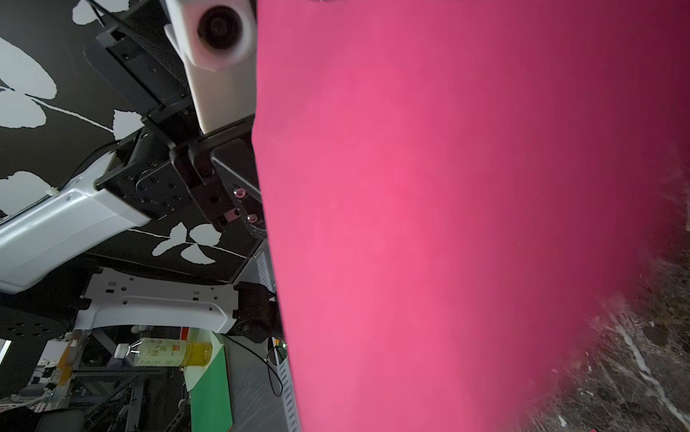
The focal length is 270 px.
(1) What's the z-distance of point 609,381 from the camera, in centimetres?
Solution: 24.3 cm
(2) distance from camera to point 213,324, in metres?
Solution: 0.460 m
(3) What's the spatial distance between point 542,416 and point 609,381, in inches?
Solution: 11.0 in
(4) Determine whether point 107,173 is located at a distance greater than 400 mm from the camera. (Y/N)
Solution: N
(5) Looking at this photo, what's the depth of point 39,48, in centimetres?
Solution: 44.1 cm
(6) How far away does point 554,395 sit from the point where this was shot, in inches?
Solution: 10.5 in
